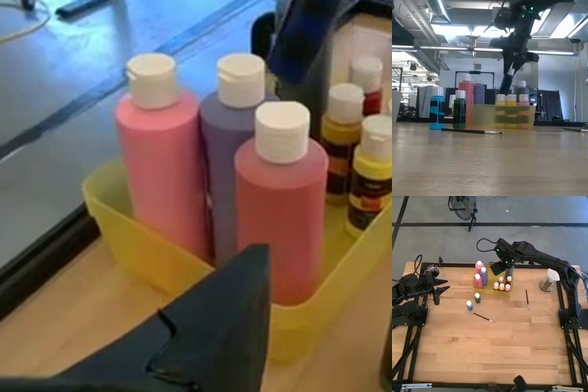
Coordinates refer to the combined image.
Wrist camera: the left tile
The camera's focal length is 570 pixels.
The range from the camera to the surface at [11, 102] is 2.2 m.
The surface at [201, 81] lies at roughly 2.3 m from the camera.
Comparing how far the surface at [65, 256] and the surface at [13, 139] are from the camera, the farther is the surface at [13, 139].
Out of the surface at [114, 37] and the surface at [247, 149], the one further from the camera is the surface at [114, 37].
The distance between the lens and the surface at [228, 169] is 0.3 m.
